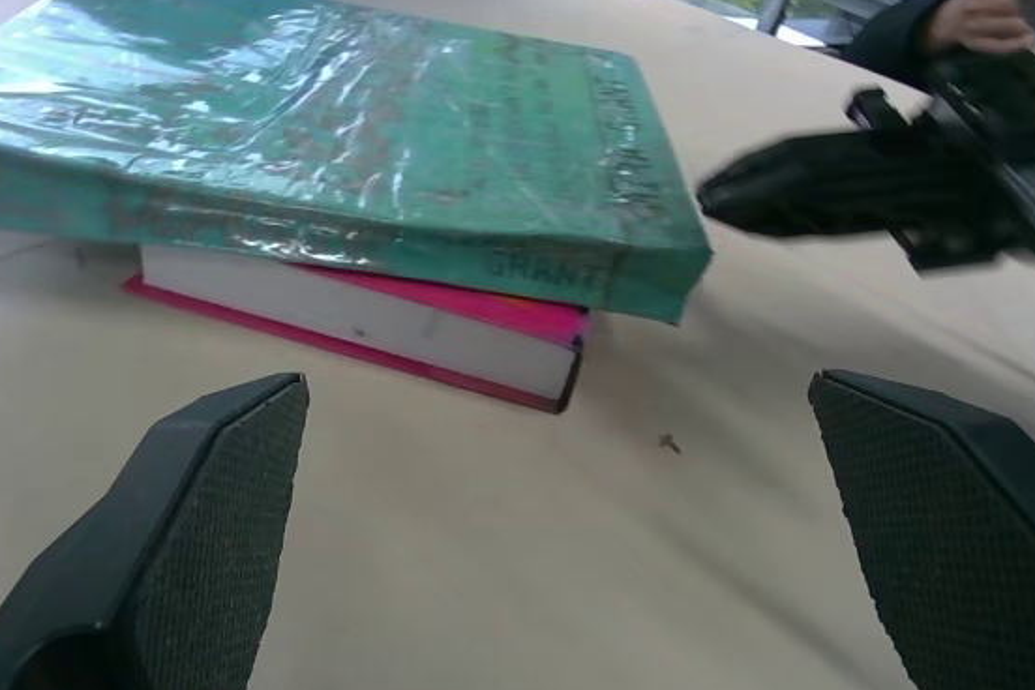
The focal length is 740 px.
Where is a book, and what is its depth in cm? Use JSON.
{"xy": [507, 347], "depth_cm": 22.0}
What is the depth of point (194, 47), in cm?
26.4
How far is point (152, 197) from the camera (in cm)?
20.1
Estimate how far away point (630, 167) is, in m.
0.26
